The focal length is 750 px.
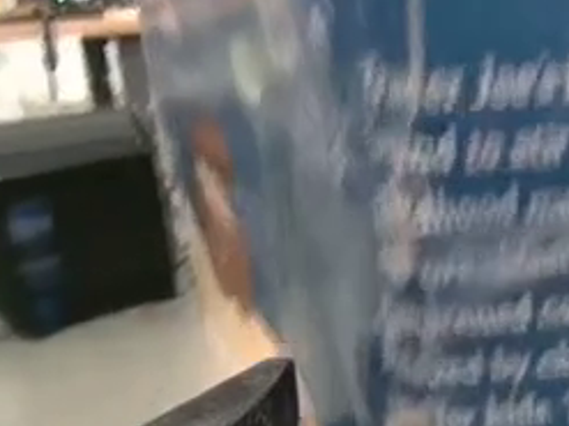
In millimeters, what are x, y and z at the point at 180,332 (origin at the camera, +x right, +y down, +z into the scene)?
(-280, 341, 2222)

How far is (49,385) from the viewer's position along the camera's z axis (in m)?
2.015

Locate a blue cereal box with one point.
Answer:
(510, 261)

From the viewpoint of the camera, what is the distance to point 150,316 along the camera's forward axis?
2.336 metres

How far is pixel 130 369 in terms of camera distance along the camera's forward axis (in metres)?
2.051

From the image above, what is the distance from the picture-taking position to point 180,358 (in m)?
2.090

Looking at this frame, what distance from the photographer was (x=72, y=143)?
213.6 cm

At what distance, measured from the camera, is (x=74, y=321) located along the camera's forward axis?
7.379ft

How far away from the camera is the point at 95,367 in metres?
2.082

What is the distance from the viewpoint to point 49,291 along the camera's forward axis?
7.154ft

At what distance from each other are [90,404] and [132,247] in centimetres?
48.6

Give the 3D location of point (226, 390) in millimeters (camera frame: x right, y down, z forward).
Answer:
(-7, 22, 96)

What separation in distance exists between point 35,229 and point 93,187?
0.173m
